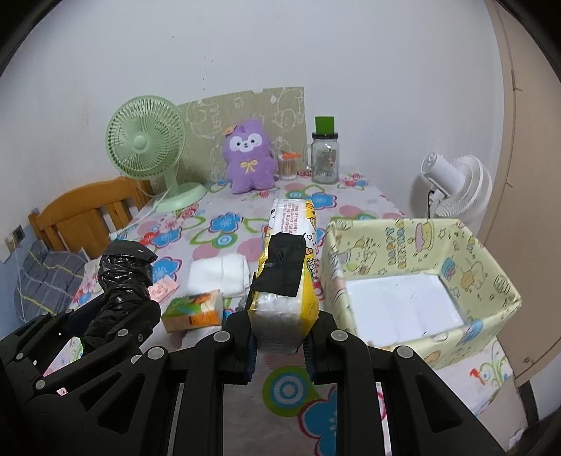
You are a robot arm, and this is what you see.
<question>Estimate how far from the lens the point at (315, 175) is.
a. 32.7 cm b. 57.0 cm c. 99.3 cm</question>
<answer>b.</answer>
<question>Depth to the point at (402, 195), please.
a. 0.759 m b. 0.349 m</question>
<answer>a.</answer>
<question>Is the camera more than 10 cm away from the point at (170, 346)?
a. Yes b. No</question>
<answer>a.</answer>
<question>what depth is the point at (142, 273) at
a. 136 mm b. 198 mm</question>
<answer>a.</answer>
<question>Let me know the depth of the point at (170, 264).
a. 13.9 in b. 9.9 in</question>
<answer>a.</answer>
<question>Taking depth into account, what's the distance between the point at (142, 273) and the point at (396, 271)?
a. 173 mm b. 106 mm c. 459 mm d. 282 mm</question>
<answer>d.</answer>
